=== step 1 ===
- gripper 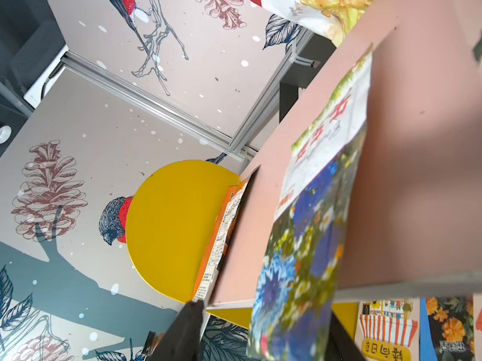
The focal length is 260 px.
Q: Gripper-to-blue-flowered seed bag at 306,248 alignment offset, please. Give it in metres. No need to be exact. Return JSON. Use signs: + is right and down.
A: {"right_m": 0.02, "down_m": -0.02}
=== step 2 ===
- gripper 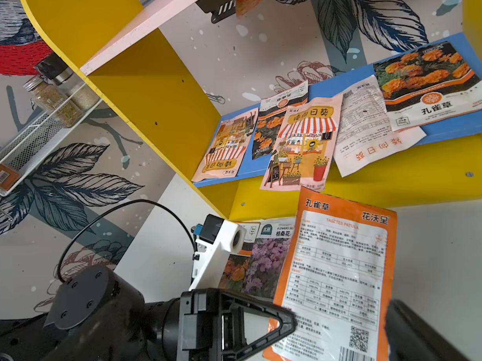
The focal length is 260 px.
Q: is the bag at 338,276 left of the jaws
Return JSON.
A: {"value": false}
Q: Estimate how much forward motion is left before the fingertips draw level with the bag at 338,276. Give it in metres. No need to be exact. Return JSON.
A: {"value_m": 0.13}
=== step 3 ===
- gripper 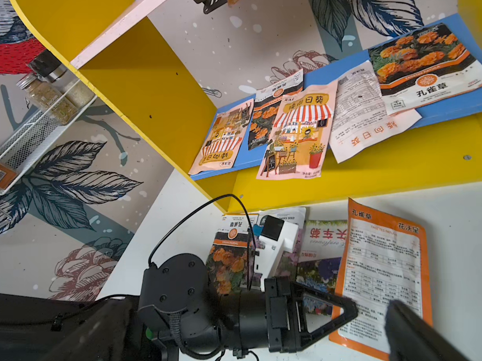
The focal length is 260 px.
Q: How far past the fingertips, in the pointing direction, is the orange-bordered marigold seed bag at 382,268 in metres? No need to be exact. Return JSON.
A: {"value_m": 0.21}
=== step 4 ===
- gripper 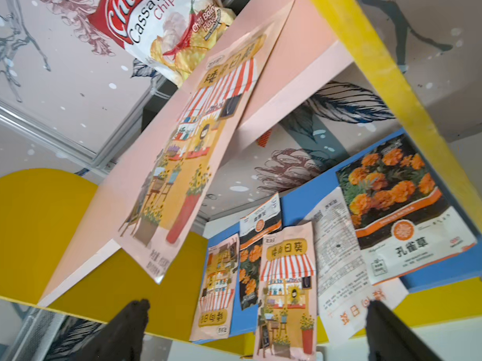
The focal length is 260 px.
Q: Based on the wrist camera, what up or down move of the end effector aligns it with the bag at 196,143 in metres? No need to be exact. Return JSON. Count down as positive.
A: {"down_m": -0.02}
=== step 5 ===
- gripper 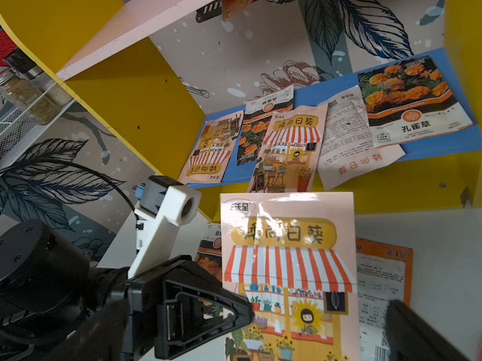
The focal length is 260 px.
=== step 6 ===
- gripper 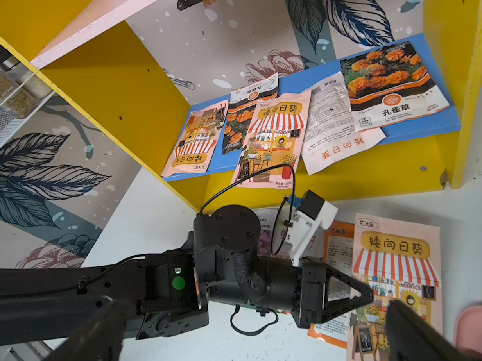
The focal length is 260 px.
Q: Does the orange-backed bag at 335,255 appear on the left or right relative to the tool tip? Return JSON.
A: {"value": "right"}
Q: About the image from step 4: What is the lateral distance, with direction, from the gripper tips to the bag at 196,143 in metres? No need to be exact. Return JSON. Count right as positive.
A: {"right_m": -0.04}
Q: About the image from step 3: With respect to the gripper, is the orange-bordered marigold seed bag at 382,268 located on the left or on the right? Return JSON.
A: {"value": "right"}
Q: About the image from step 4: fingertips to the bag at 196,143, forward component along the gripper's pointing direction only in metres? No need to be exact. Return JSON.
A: {"value_m": 0.10}
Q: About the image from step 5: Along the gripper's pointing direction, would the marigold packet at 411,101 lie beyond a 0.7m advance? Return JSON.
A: {"value": false}
